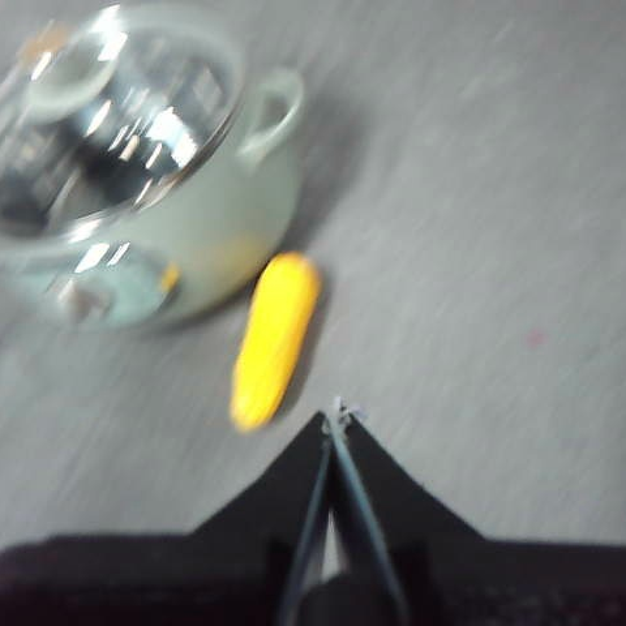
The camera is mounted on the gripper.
Q: Which is further into the scene, the corn or the pot? Reply in plain English.
A: Of the pair the corn and the pot, the one farther out is the pot.
Q: Wider than 0.1 meters? I mean the pot.
A: yes
Q: Report the point-to-point distance between the corn located at (286,292) and the pot located at (127,175). I need it in m. Round it. Reply in plain English.
A: The estimated distance from the pot located at (127,175) to the corn located at (286,292) is 0.19 meters.
Q: How far is the lid from me, looking through this camera? I need it in m. Round it. Reply in plain English.
A: The camera is separated from the lid by 0.48 meters.
